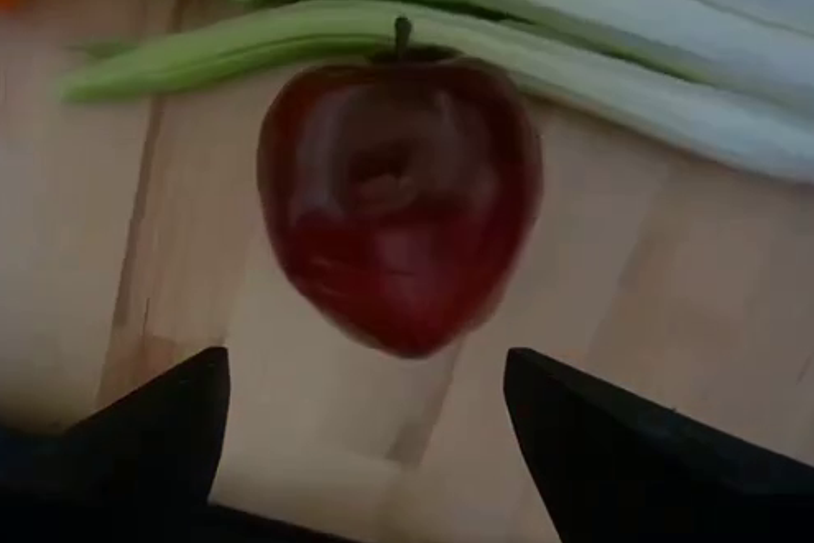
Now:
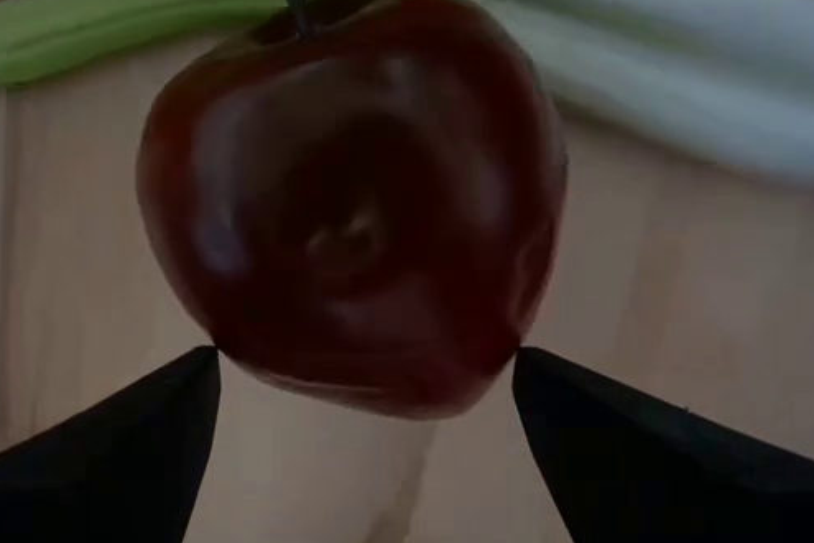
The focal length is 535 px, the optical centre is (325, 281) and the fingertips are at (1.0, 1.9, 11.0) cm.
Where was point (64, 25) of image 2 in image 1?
[213, 52]
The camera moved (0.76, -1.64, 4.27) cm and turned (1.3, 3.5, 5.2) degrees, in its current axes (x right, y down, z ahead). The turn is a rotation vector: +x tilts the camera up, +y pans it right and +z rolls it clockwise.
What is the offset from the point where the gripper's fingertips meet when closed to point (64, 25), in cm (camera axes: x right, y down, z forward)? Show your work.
Match in image 1: (213, 52)
Lens distortion: small
Corrected for the turn = (213, 52) rotated by (-1.3, -3.5, -5.2) degrees = (160, 75)
Parallax in x = 160 - 64 = 96 px
Pixels from centre = 160 - 325 = -165 px
Depth = (focal length * move right - pixels from centre * move ahead) / parallax = (535 * 0.76 - (-165) * 4.27) / 96 = (406.6 - (-704.55)) / 96 = 1111.15 / 96 = 11.6 cm
Right of the camera = (x - centre x) * depth / focal length = (64 - 325) * 11.6 / 535 = -5.7 cm
Down from the camera = (y - centre y) * depth / focal length = (25 - 281) * 11.6 / 535 = -5.6 cm
Offset = (right, down, depth) - fingertips = (-5.7, -5.6, 11.6) - (1.0, 1.9, 11.0) = (-6.7, -7.5, 0.6) cm
Between the fingers? no
